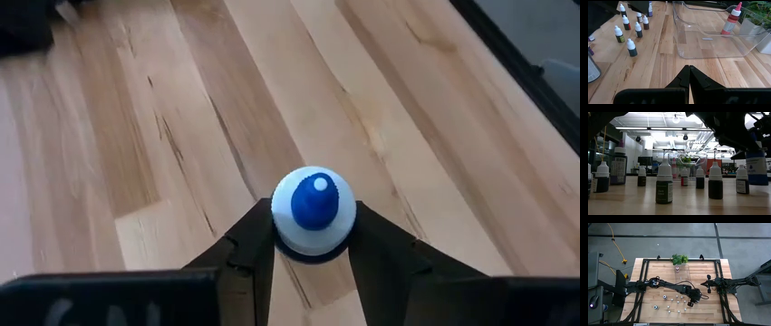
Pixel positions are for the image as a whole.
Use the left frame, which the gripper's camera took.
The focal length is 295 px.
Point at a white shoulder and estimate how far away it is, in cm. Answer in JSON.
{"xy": [283, 217], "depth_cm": 9.0}
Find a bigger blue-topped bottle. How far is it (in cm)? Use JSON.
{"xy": [315, 204], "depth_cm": 8.0}
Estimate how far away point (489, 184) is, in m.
0.202
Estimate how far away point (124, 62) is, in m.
0.237
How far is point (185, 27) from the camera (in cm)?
24.9
